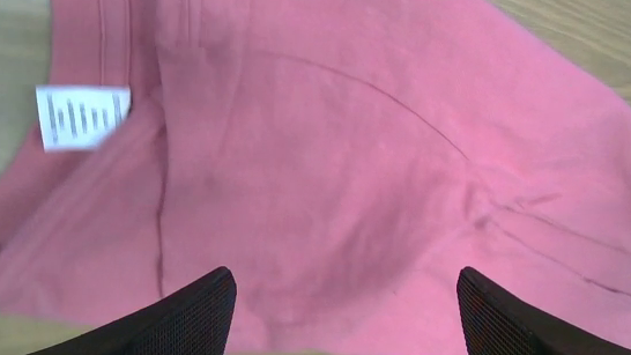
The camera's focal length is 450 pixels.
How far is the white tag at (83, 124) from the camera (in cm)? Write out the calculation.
Real span ≈ 2.7 cm
Opposite edges: (83, 87), (83, 149)
Apparent span = 149 - 87 = 62 px
Distance = focal length · real span / apparent span = 450 · 2.7 / 62 = 19.6 cm
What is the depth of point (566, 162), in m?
0.35
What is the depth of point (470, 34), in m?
0.27
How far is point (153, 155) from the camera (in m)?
0.21
